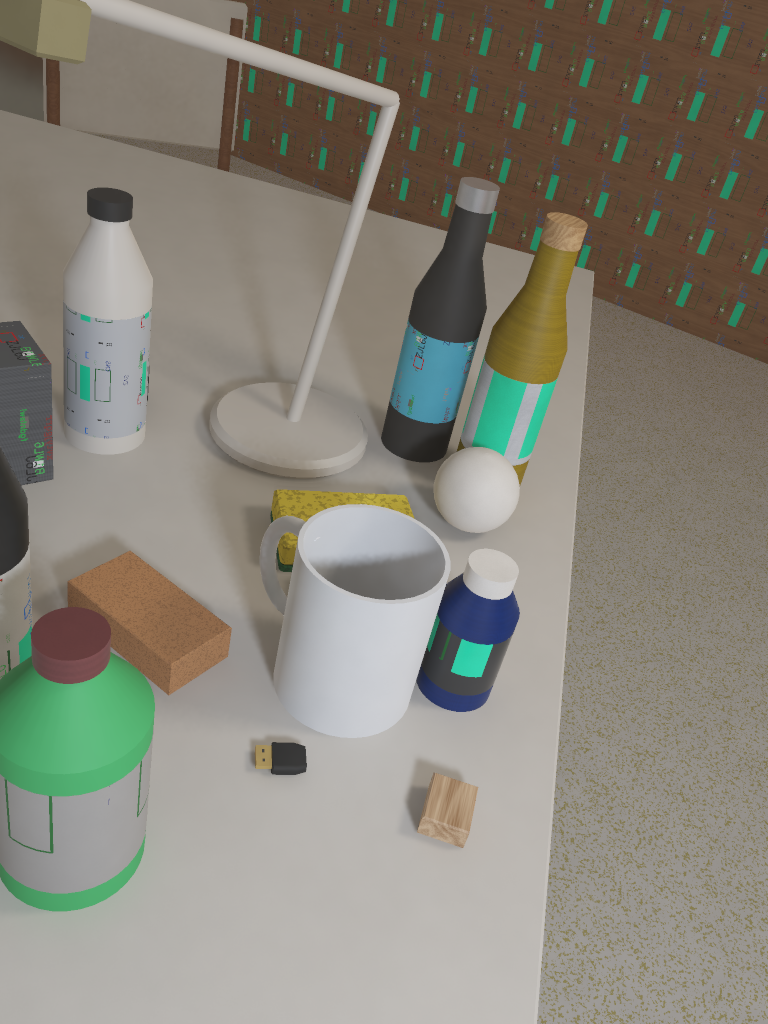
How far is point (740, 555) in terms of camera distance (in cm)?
217.4

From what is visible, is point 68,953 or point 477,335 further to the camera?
point 477,335

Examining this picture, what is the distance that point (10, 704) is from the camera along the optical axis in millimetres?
364

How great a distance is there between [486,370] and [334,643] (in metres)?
0.301

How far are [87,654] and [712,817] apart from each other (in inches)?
55.49

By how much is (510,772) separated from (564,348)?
1.060ft

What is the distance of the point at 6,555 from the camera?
414 millimetres

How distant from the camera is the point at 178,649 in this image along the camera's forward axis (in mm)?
522

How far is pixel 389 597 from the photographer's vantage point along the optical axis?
1.858 feet

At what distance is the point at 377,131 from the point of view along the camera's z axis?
670 mm

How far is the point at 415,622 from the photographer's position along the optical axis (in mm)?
486

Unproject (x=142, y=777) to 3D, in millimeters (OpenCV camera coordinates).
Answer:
(-105, 116, 397)

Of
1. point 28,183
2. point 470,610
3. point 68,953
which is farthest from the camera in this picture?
point 28,183

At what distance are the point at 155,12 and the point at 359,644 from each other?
343 millimetres

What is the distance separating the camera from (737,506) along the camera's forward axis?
236.0 cm

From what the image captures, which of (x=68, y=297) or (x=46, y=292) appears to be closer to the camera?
(x=68, y=297)

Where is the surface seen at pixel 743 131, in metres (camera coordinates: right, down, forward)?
(1.163, -1.231, 2.940)
